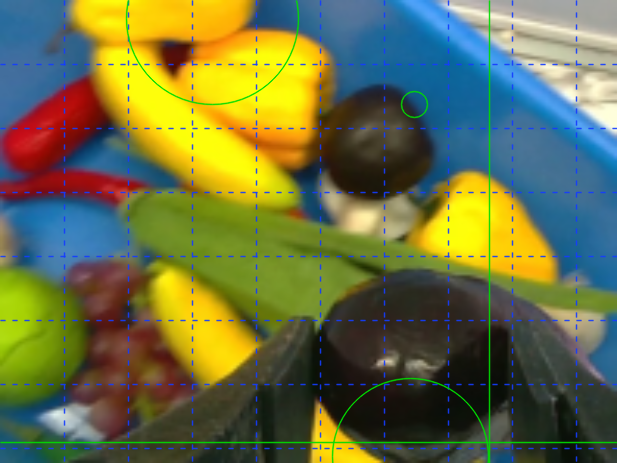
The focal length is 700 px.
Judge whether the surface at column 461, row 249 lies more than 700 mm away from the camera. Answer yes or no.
no

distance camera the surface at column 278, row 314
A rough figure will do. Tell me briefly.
343 mm.

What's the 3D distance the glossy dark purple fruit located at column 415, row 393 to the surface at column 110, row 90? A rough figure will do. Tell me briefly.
They're about 302 mm apart.

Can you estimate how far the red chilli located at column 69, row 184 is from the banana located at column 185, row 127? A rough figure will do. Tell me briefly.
Somewhere around 84 mm.

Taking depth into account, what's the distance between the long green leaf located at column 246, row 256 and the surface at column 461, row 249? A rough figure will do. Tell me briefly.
I get 112 mm.

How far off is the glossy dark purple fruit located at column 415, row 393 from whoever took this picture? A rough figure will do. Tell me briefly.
Somewhere near 128 mm.

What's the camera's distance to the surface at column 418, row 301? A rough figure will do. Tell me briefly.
It's roughly 137 mm from the lens.

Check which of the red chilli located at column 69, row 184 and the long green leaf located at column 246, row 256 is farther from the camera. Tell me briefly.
The red chilli.

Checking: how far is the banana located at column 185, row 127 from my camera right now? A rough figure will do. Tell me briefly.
It's roughly 373 mm from the lens.

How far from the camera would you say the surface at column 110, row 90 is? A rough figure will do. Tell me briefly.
386 mm from the camera.

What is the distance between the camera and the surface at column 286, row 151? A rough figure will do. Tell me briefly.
It's about 408 mm away.

